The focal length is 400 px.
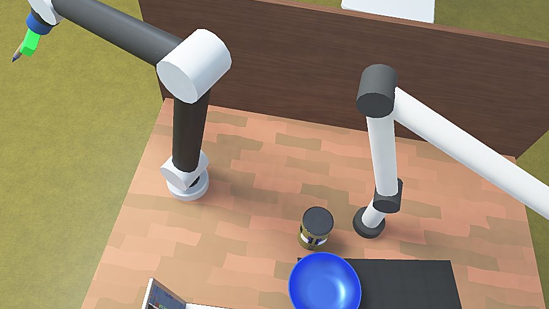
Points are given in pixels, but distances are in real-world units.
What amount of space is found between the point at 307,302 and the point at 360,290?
0.12 m

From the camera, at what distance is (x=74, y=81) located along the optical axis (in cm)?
212.0

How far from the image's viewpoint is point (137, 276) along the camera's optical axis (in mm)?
951

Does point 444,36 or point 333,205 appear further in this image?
point 333,205

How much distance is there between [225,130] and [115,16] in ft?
1.66

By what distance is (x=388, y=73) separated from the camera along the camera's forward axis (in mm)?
648

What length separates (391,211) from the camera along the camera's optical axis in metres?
0.91

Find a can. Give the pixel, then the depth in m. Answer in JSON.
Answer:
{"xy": [315, 228], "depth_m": 0.929}

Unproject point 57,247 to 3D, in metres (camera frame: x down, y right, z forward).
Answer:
(0.378, -0.887, 1.646)

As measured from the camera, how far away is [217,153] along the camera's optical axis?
115.0 centimetres

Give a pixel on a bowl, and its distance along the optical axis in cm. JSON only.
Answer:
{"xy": [324, 283], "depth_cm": 96.7}

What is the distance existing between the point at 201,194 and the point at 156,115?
110.1cm

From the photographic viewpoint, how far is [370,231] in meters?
1.02

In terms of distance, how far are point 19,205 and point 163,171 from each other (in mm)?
1122

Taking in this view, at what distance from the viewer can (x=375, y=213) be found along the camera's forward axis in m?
0.95

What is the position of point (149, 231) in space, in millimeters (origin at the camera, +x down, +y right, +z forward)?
(193, -314, 1011)

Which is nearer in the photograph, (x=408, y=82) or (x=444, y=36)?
(x=444, y=36)

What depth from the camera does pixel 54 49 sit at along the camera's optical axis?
2.23 meters
